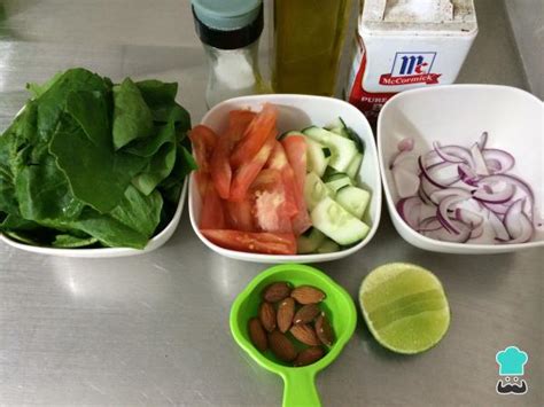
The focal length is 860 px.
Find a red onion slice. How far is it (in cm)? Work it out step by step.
Position in the image: (518, 224)
Opposite edges: (514, 202), (521, 242)
Size in pixels = √((521 - 514)² + (242 - 202)²) = 41 px
Actual size ≈ 2.5 cm
Distance from the camera = focal length × actual size / size in pixels = 860 × 2.5 / 41 = 52.4 cm
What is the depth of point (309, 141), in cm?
52.2
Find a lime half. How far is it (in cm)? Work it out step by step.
Position in the image: (404, 307)
Opposite edges: (372, 271), (436, 343)
Size in pixels = √((436 - 372)² + (343 - 271)²) = 96 px
Actual size ≈ 5.6 cm
Distance from the camera = focal length × actual size / size in pixels = 860 × 5.6 / 96 = 50.2 cm
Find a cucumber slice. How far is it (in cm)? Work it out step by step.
Position in the image: (337, 222)
Opposite edges: (315, 208), (363, 237)
Size in pixels = √((363 - 315)² + (237 - 208)²) = 56 px
Actual size ≈ 3.3 cm
Distance from the camera = focal length × actual size / size in pixels = 860 × 3.3 / 56 = 50.7 cm
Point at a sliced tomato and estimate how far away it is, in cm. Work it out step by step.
Position in the image: (300, 177)
Opposite edges: (294, 135), (302, 233)
Size in pixels = √((302 - 294)² + (233 - 135)²) = 98 px
Actual size ≈ 5.9 cm
Distance from the camera = focal length × actual size / size in pixels = 860 × 5.9 / 98 = 51.8 cm
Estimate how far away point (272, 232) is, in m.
0.505
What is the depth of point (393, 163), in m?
0.550
